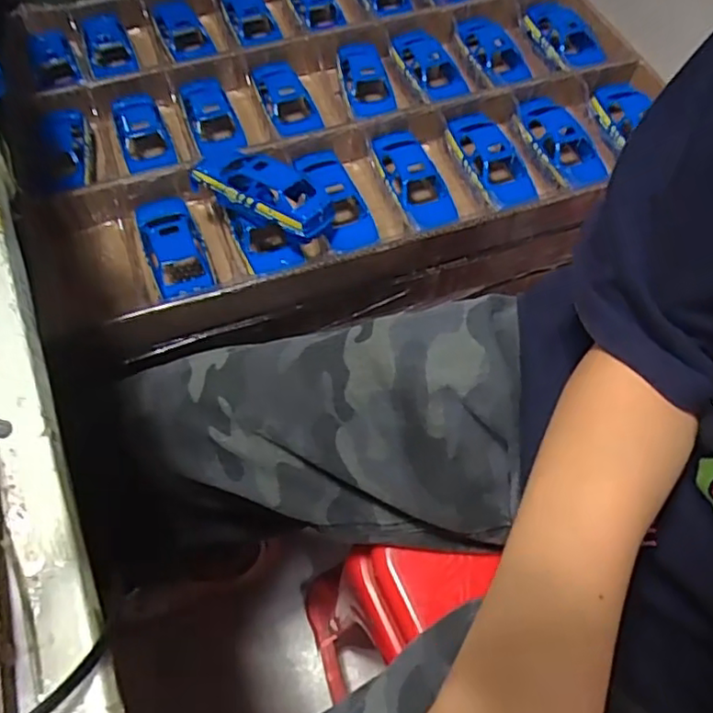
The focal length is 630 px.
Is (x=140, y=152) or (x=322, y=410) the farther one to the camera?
(x=140, y=152)

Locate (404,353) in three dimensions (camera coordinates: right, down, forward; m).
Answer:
(0.035, -0.002, 0.462)

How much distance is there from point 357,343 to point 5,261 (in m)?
0.250

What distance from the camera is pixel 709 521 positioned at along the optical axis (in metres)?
0.316

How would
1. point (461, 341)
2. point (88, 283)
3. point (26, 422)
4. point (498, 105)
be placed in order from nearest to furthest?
point (26, 422)
point (461, 341)
point (88, 283)
point (498, 105)

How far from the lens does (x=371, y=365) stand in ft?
1.521

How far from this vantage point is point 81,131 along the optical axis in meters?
0.630

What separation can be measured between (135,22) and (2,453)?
2.099 ft

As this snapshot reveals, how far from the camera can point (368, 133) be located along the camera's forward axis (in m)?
0.621

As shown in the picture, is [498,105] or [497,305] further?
[498,105]

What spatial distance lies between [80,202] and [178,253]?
120 millimetres

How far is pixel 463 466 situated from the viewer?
1.499ft

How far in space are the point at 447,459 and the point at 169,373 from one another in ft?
0.744

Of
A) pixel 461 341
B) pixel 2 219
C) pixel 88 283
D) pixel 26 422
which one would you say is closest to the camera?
pixel 26 422

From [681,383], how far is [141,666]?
81.9 cm

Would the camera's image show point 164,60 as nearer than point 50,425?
No

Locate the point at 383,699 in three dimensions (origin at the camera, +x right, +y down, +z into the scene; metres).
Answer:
(0.017, 0.217, 0.398)

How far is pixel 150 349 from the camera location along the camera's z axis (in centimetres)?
52.8

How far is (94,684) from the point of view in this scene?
20.1 cm

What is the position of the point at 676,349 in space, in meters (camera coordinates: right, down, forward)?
(0.142, -0.003, 0.279)

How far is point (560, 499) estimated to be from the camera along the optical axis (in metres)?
0.245

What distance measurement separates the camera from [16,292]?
0.915 feet
